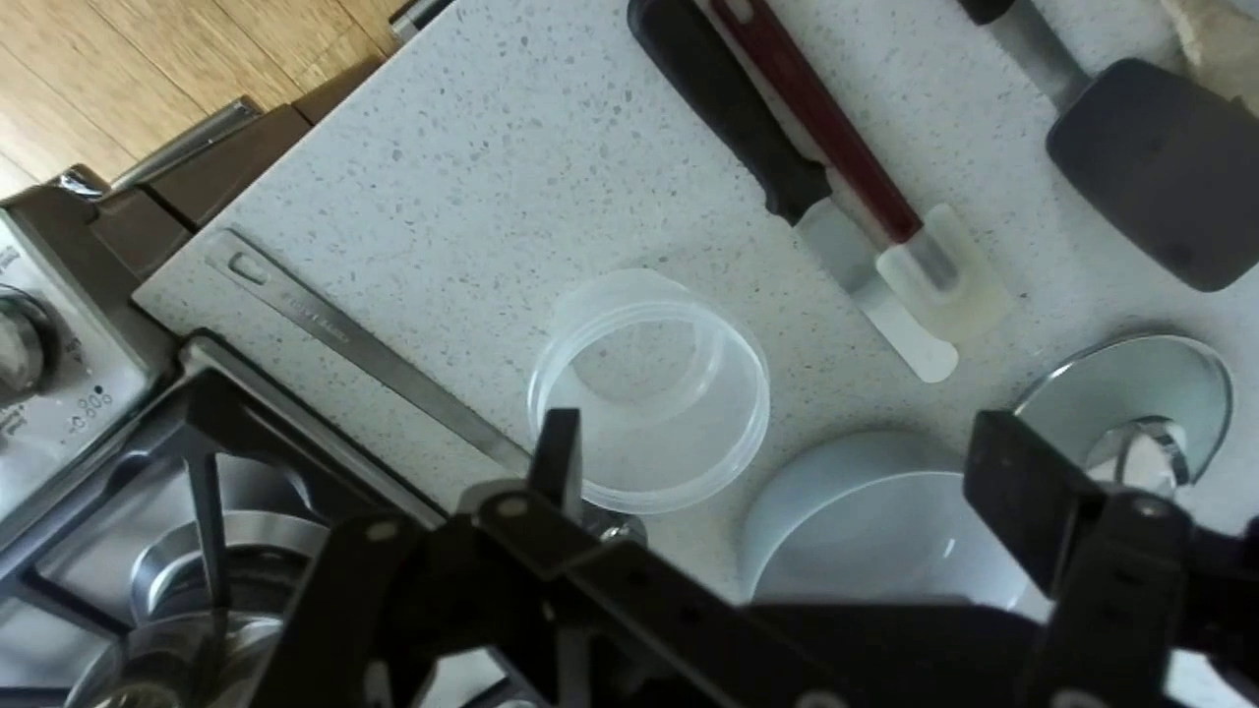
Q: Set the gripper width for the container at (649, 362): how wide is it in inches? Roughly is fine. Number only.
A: 5
